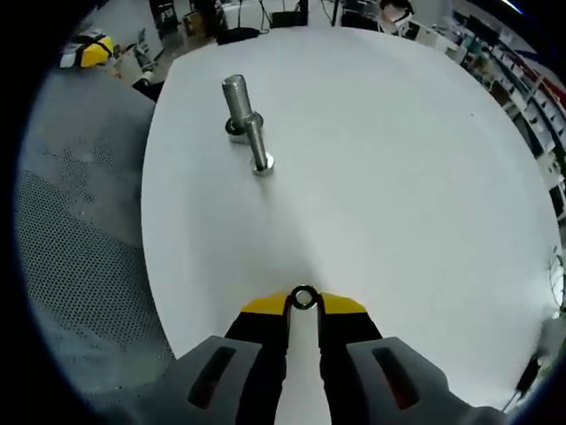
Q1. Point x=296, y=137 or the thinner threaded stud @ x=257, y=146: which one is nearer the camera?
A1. the thinner threaded stud @ x=257, y=146

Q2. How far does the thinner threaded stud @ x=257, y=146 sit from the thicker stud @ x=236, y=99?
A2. 0.048 m

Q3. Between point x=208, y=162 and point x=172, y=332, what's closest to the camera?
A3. point x=172, y=332

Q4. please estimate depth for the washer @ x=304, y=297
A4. 0.125 m

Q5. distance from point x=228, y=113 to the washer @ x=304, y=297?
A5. 0.209 m

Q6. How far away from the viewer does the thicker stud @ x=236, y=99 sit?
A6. 0.125 m

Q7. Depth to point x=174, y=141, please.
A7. 0.178 m

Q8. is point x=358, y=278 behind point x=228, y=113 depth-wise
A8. nope

